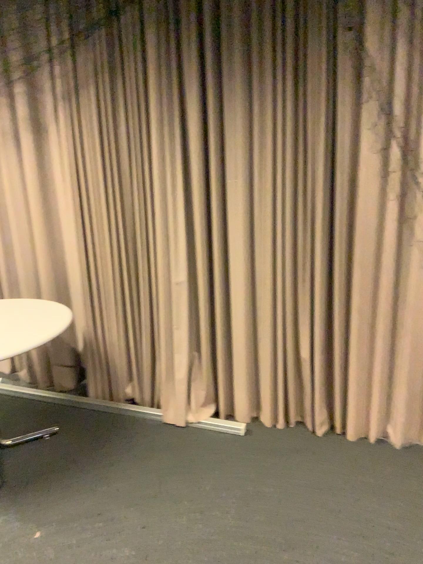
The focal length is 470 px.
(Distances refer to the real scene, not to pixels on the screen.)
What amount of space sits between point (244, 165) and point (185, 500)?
1631mm

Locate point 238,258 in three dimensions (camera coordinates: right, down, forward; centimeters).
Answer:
(15, -10, 253)

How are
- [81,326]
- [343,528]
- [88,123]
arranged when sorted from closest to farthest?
[343,528] → [88,123] → [81,326]

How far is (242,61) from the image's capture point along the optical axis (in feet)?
7.40

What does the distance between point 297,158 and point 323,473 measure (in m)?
1.54

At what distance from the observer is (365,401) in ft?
8.13

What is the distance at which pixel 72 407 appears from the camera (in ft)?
9.64

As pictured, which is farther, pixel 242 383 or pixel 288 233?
pixel 242 383

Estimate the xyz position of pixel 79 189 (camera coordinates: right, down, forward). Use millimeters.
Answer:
(-756, -497, 2701)

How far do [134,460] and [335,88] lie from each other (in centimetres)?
207

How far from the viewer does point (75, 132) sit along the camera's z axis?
8.59 ft

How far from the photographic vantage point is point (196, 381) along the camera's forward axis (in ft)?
9.01

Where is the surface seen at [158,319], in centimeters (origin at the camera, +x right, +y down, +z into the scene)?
(-30, 25, 266)

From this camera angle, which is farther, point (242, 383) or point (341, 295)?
point (242, 383)

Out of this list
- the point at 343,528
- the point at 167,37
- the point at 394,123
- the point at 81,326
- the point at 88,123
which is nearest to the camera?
the point at 343,528

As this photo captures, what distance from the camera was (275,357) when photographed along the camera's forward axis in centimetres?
266

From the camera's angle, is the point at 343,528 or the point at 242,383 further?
the point at 242,383

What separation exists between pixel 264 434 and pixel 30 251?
1827 mm

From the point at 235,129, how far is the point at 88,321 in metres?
1.46

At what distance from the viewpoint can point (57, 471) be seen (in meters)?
2.36

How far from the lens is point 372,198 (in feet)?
7.18

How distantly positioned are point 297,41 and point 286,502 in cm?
208

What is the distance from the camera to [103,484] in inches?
88.5
